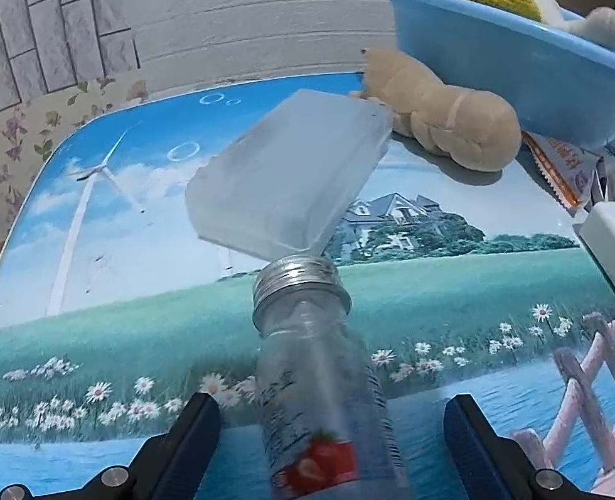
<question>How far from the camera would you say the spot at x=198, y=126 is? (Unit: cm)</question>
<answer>25.5 centimetres</answer>
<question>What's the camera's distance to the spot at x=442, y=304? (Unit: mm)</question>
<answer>145 millimetres</answer>
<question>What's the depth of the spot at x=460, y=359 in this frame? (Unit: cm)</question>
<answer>12.8 centimetres</answer>
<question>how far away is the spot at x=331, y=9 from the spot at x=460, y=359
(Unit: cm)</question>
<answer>73.3 centimetres</answer>
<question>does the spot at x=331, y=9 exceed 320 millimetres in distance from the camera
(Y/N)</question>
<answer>Y</answer>
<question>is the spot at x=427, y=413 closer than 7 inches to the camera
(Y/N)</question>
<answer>Y</answer>
